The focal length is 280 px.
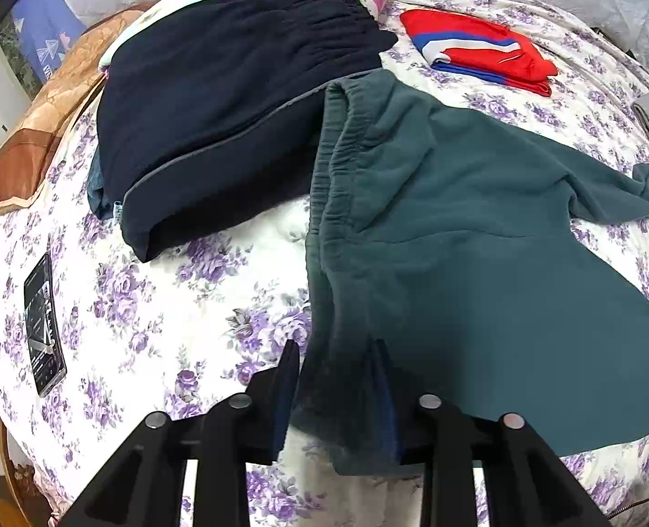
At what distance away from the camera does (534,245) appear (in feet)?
0.558

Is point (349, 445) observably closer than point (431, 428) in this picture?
No

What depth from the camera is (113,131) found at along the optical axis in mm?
139

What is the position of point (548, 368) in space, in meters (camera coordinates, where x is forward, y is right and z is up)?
(0.137, 0.153, -0.069)

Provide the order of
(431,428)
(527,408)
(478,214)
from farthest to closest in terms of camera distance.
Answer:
(478,214) → (527,408) → (431,428)

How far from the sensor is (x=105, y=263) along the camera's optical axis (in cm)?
19.9

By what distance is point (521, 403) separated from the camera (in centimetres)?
13.1

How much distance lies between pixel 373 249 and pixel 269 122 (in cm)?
9.7

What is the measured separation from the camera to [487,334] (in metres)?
0.151

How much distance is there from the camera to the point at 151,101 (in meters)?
0.139

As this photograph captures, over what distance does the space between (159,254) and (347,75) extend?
0.184 meters

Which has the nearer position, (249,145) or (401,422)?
(401,422)

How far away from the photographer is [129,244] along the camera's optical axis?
0.157m

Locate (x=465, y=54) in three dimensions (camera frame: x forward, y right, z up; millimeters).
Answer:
(274, 191, 296)

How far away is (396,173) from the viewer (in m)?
0.169

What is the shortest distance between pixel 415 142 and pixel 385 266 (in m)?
0.091

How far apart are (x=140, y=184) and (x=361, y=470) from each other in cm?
20.4
